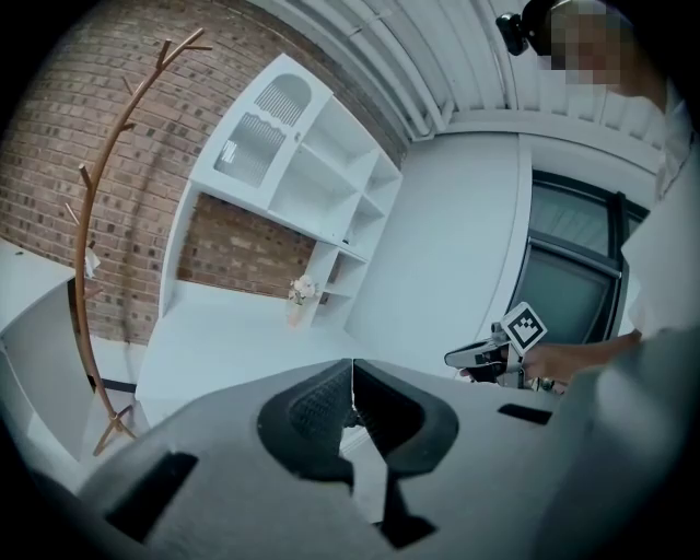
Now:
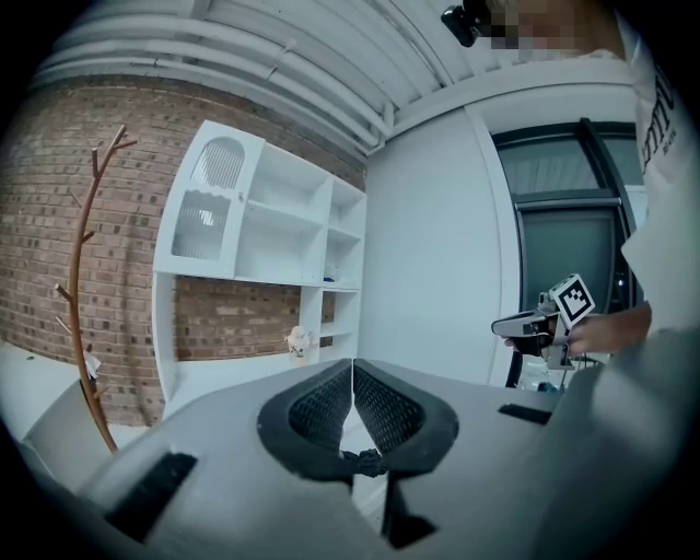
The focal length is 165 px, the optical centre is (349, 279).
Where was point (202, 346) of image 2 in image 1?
[206, 270]
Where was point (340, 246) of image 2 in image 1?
[363, 216]
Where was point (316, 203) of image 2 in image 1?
[356, 169]
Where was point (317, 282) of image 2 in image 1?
[336, 241]
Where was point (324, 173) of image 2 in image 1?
[374, 143]
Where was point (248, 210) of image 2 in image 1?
[297, 152]
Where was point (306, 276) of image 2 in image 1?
[326, 232]
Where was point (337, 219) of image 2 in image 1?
[368, 189]
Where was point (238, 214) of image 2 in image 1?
[290, 152]
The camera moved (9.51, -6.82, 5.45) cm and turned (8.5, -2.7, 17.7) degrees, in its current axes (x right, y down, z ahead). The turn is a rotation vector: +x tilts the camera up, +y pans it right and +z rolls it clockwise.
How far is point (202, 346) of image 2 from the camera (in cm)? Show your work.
Same point in image 1: (206, 270)
Lens distortion: too large to triangulate
Estimated depth ≈ 66.4 cm
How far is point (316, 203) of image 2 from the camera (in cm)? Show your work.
Same point in image 1: (356, 169)
Lens distortion: too large to triangulate
Estimated depth ≈ 91.8 cm
